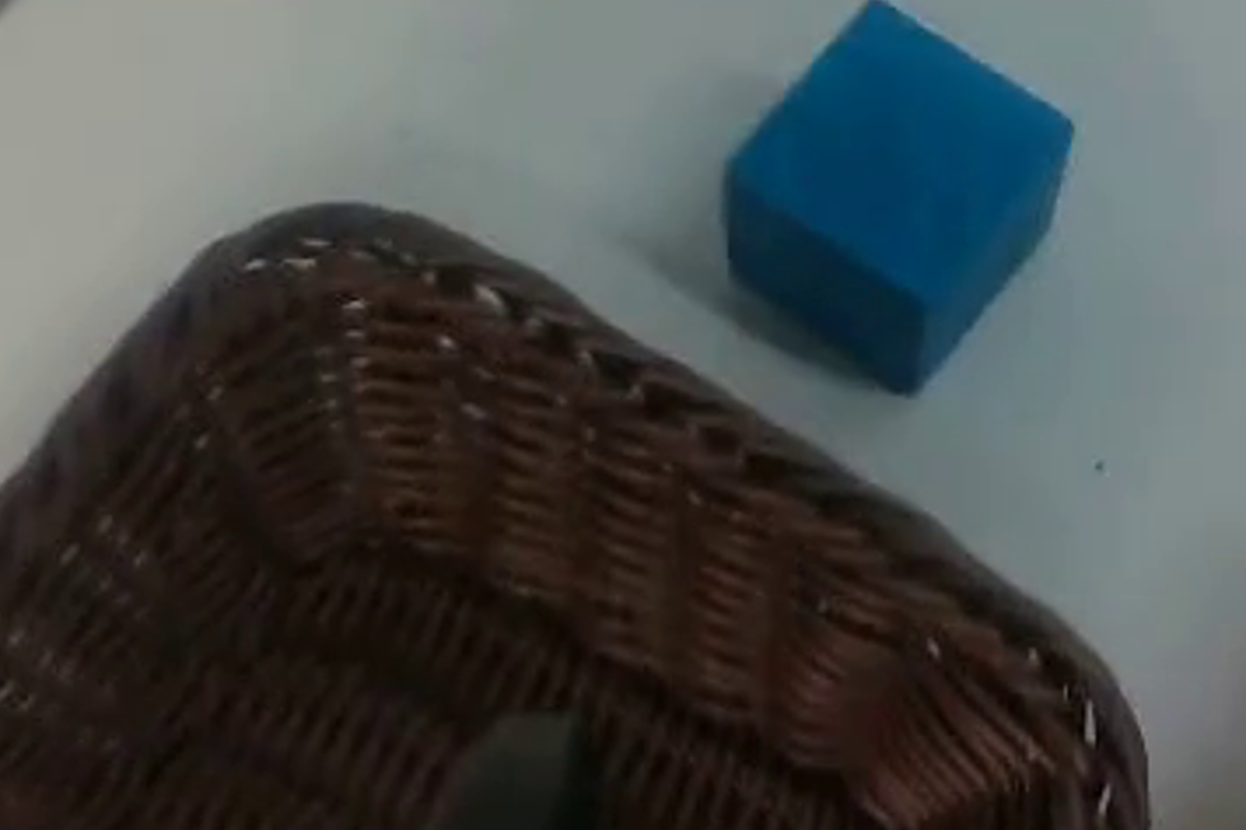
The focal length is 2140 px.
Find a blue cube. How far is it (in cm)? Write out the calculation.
Location: (890, 194)
Edges: (799, 320), (981, 67)
Apparent size = sqrt((981 - 799)**2 + (320 - 67)**2) = 312 px
Physical size ~ 6.4 cm
Depth = focal length * physical size / apparent size = 2140 * 6.4 / 312 = 43.9 cm
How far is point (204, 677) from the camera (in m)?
0.41
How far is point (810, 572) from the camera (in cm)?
36.6
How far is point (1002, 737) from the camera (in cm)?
35.0
